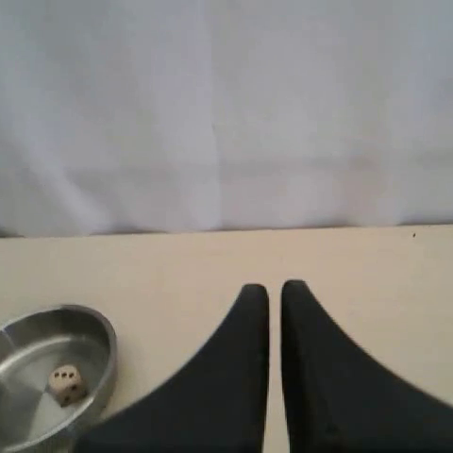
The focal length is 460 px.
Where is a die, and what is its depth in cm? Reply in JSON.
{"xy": [65, 382], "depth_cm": 48.3}
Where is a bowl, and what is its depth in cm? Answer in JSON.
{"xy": [97, 327], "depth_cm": 53.7}
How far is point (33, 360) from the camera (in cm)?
54.6
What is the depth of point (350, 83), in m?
0.552
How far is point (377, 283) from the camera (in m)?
0.589
